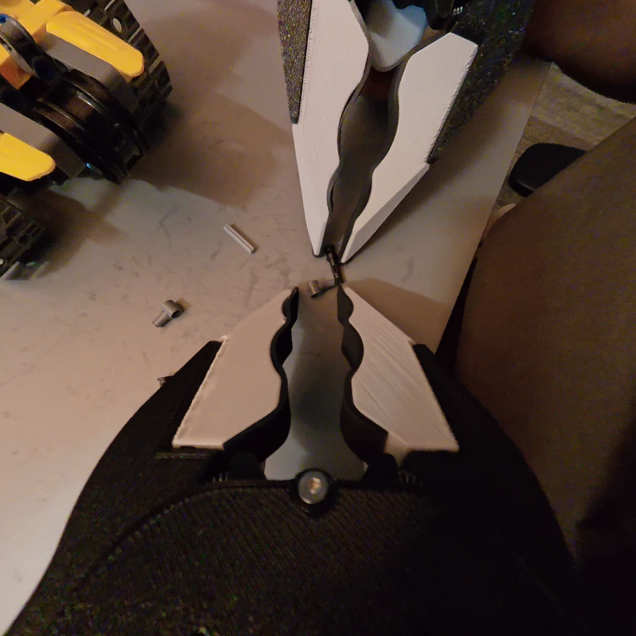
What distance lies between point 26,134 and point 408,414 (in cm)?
14.9

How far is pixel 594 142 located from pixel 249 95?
1.683m

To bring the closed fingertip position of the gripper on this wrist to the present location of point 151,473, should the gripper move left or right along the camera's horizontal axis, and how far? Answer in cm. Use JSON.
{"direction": "left", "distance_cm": 3.6}

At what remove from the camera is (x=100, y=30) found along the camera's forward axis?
0.324ft

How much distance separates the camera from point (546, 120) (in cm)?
116.0

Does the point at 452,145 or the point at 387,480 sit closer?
the point at 387,480

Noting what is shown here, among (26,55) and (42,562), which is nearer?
(26,55)

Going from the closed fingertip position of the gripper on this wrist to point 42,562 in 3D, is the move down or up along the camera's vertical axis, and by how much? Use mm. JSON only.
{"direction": "down", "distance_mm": 125}

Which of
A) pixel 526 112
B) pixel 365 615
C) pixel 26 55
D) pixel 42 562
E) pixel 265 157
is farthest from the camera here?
pixel 526 112

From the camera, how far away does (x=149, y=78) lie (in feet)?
0.495

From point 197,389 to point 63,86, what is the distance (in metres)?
0.114

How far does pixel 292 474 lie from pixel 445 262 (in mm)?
152

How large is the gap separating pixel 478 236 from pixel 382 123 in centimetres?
10.5

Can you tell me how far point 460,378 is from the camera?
149 mm

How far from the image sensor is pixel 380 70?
0.141 meters

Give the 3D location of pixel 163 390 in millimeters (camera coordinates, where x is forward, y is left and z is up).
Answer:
(77, 44, -21)

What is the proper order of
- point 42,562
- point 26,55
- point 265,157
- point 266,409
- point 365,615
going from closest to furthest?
point 365,615 < point 266,409 < point 26,55 < point 42,562 < point 265,157

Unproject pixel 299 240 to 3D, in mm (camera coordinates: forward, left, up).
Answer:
(166, 11, 48)

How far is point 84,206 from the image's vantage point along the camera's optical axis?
0.161 metres

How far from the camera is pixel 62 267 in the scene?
0.152 m

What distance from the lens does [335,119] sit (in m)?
0.118

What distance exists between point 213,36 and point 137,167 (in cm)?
12.1

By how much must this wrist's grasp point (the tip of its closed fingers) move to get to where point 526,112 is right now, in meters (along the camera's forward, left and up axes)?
(0.048, -0.156, 0.140)

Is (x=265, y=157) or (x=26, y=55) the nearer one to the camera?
(x=26, y=55)

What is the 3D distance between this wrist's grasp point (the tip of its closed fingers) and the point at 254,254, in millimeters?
47

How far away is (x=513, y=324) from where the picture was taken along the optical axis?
0.455ft

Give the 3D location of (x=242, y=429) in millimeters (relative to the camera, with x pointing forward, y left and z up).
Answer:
(67, 19, -28)
